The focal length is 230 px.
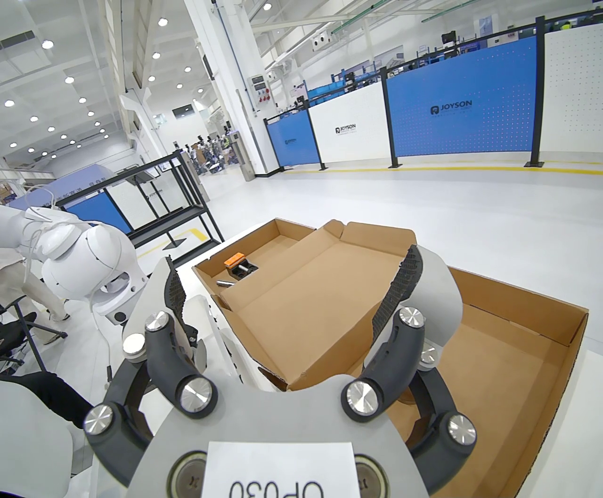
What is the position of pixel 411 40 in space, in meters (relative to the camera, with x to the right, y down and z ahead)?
(2.244, -3.587, 3.709)

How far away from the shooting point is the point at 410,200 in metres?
2.112

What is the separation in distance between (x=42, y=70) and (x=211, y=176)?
3.662 meters

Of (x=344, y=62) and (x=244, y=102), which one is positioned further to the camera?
(x=344, y=62)

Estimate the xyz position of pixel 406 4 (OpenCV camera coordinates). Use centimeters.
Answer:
(214.6, -422.1, 359.6)

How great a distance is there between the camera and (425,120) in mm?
2520

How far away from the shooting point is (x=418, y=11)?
11.200ft

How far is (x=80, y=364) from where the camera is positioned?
5.585ft

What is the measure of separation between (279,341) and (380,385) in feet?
1.062

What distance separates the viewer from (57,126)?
17.222 ft

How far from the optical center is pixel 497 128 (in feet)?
6.684

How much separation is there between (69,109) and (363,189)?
282.37 inches

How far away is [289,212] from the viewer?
288.7 cm

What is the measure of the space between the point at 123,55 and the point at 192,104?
166.8 cm

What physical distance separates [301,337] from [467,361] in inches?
9.33

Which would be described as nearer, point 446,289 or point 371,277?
point 446,289

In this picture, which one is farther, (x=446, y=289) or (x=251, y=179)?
(x=251, y=179)

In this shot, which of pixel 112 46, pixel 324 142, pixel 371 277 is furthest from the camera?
pixel 112 46

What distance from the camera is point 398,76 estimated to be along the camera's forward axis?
8.202 feet

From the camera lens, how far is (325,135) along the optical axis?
3696mm

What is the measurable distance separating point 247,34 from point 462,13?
11.899 feet

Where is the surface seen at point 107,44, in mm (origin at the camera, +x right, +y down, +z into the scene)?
(-3500, -3909, 4150)

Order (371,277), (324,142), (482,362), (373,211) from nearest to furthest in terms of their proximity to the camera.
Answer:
(482,362) < (371,277) < (373,211) < (324,142)
